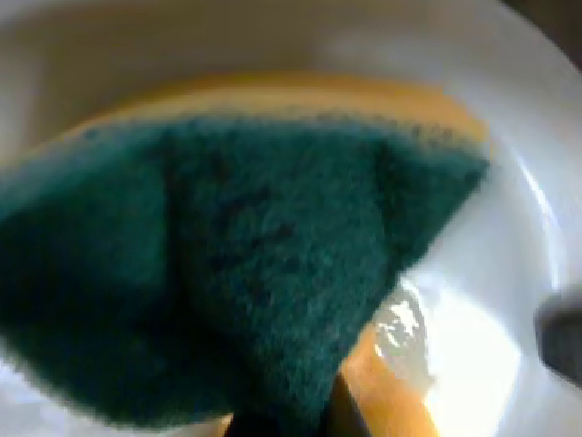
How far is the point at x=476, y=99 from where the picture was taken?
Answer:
Around 4.4 inches.
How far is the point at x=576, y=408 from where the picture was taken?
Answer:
Around 6.2 inches.
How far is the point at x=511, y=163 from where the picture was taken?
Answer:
Around 4.7 inches.
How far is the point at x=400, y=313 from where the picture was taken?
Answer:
Around 4.8 inches.
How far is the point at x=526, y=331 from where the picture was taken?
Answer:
Around 5.5 inches.
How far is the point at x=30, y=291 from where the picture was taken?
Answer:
Around 3.3 inches.
